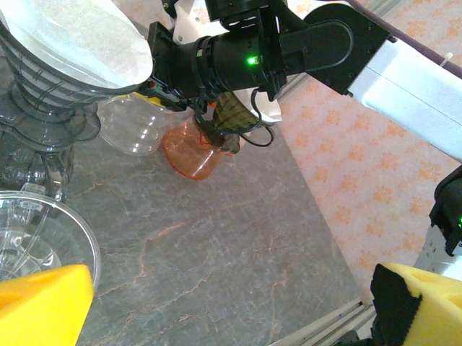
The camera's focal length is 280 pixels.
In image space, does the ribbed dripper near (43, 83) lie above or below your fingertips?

above

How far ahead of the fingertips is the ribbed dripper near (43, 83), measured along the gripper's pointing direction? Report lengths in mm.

120mm

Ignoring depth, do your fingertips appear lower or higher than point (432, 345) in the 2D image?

higher

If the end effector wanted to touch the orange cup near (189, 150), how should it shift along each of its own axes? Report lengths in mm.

left by 66mm, down by 89mm and forward by 348mm

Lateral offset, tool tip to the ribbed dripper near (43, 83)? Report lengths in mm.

left by 123mm

